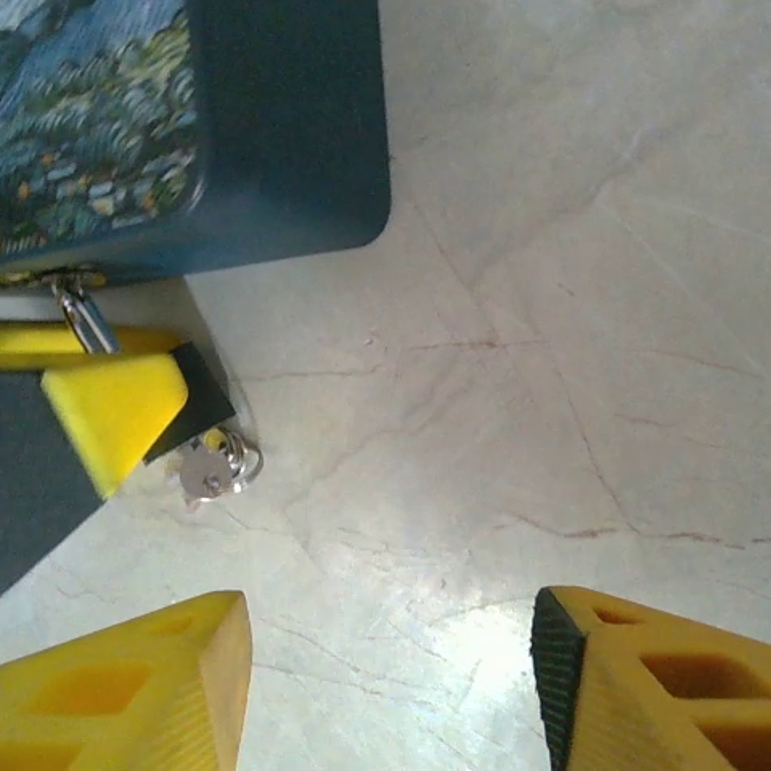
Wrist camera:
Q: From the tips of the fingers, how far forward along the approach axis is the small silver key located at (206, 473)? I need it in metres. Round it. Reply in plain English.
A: Counting only the direction the gripper points, the small silver key located at (206, 473) is ahead of the jaw tips by 0.11 m.
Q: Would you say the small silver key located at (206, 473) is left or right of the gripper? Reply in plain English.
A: From the hand's current position, the small silver key located at (206, 473) is to the left.
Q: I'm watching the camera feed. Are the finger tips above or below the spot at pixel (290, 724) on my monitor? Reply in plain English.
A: In the camera image, the finger tips are above the spot at pixel (290, 724).
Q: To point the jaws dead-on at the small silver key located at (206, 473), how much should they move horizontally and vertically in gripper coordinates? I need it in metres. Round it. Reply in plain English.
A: To line the gripper up with the small silver key located at (206, 473) in its own frame, it should move 0.06 m left and 0.04 m down.
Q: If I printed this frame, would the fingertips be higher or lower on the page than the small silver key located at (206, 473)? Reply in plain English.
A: In the frame, the fingertips appear lower than the small silver key located at (206, 473).
